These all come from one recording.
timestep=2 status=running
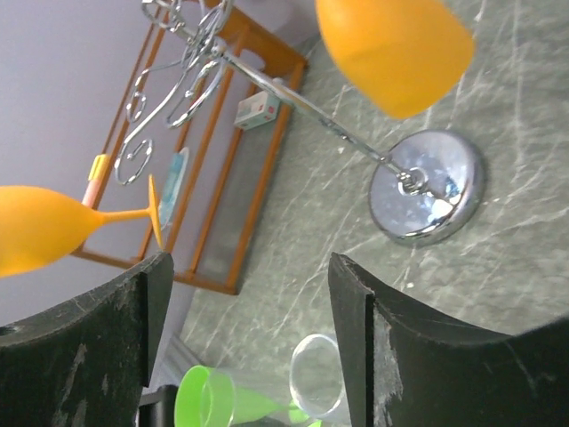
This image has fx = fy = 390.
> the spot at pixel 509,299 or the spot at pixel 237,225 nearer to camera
spot at pixel 509,299
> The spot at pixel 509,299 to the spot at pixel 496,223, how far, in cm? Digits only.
7.8
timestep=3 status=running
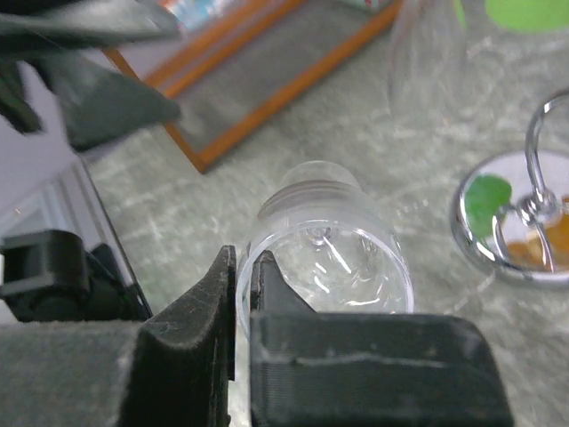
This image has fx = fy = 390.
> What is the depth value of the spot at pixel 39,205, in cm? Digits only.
59.4
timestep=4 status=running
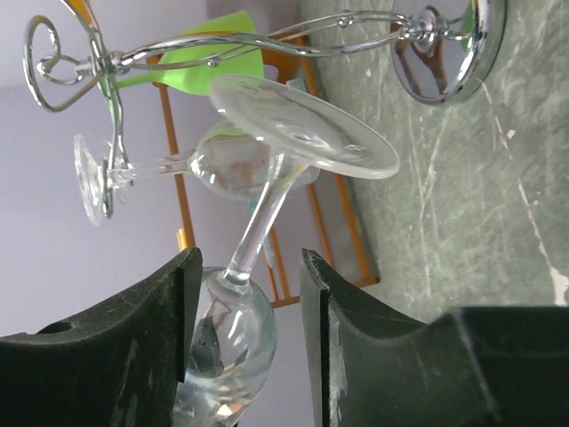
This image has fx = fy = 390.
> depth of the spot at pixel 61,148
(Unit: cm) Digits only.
79.1
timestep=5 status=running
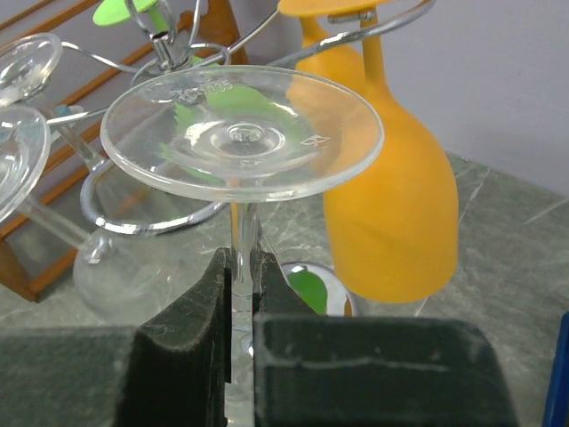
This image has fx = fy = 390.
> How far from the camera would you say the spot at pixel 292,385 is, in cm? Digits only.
3.0
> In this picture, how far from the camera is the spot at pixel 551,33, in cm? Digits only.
37.0
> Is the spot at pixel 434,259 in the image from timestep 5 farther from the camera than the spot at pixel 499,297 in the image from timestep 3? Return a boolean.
False
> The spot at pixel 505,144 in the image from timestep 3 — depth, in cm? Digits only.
43.8
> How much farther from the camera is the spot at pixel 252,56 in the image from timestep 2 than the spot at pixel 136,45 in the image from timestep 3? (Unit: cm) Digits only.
62.0
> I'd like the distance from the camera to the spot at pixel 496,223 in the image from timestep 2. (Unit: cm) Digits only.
40.2
